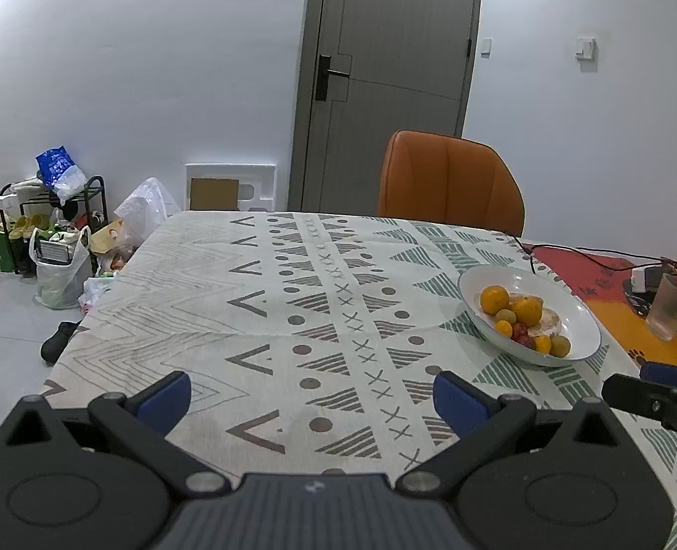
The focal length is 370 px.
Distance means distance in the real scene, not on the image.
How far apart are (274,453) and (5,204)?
6.910ft

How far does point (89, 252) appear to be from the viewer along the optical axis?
147.7 centimetres

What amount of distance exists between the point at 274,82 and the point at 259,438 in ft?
5.610

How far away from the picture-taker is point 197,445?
236mm

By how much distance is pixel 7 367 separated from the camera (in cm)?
103.3

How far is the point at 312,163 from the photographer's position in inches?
71.43

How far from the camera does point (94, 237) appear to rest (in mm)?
1508

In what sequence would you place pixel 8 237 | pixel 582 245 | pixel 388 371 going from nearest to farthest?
1. pixel 388 371
2. pixel 582 245
3. pixel 8 237

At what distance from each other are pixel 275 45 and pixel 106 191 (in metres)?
1.152

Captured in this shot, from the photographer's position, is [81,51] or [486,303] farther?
[81,51]

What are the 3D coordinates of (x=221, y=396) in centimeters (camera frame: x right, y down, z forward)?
(-9.7, 10.1, 28.4)

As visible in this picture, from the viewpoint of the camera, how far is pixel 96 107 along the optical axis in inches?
56.51

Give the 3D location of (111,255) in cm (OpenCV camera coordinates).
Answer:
(-112.6, -10.5, 158.7)

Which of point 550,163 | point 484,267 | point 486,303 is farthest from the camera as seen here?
point 550,163

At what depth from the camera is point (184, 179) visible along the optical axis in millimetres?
1715

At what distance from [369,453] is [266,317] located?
0.190 m

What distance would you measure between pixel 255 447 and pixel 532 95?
62.86 inches

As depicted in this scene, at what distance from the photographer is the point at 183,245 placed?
515mm

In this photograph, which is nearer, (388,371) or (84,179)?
(388,371)

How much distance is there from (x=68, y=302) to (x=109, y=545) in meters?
1.865

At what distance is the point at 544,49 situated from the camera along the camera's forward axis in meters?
1.120

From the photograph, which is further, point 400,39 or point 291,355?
point 400,39

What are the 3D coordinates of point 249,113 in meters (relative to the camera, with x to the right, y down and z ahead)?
(-0.420, -0.787, 1.637)
